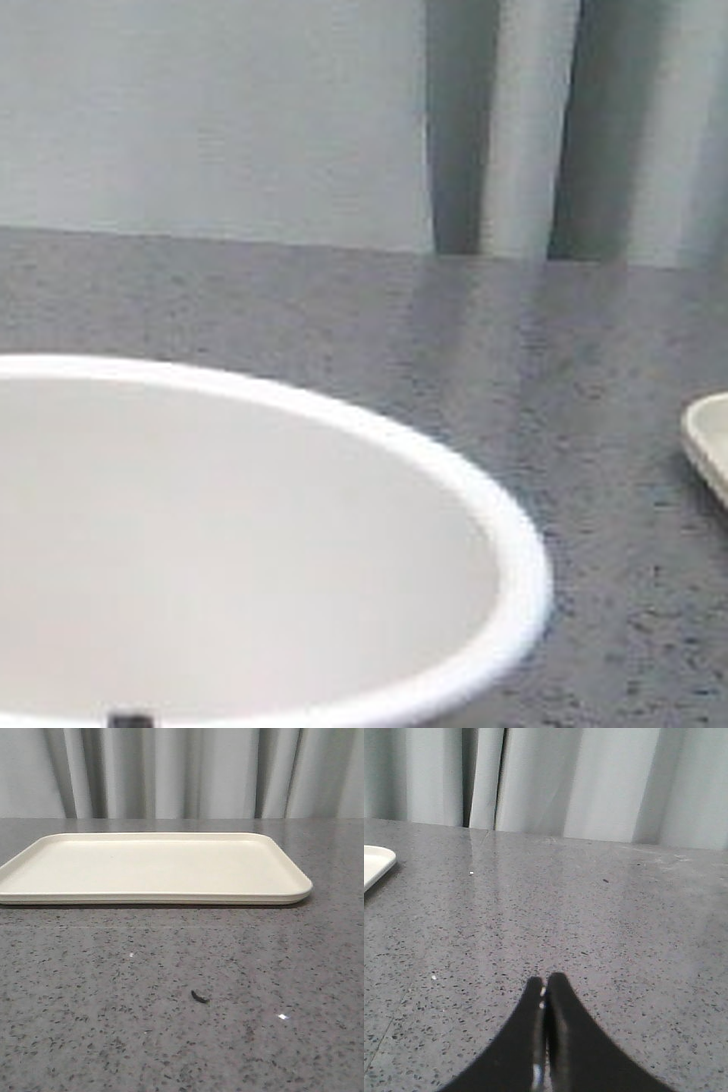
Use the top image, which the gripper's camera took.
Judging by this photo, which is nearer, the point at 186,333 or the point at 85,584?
the point at 85,584

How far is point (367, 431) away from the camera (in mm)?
202

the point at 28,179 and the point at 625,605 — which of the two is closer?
the point at 625,605

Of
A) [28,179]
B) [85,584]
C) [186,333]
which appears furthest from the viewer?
[28,179]

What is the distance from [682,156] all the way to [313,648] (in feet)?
1.562

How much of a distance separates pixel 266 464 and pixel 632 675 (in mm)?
149

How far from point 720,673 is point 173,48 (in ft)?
1.133

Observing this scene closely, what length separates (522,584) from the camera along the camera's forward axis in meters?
0.168

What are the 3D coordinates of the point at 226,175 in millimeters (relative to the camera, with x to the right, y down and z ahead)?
(-51, -70, 618)

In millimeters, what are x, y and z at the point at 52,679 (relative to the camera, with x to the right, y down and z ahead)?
(-42, 43, 218)

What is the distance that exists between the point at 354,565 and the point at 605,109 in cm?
48.0

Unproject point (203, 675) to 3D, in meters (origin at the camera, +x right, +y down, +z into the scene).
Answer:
(-0.021, 0.042, 0.217)

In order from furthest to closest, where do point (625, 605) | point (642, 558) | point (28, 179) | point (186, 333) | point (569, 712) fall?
1. point (28, 179)
2. point (186, 333)
3. point (642, 558)
4. point (625, 605)
5. point (569, 712)

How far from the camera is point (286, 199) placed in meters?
0.624

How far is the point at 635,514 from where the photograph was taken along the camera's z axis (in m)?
0.415

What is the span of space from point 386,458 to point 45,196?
443 millimetres

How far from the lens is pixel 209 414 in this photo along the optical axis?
21.0 cm

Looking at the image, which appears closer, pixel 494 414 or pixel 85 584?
pixel 85 584

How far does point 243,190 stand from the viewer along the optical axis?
0.621m

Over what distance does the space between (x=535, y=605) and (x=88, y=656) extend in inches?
3.07

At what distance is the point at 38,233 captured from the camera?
60.7cm

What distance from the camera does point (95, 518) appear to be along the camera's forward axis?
0.215m

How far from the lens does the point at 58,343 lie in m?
0.490
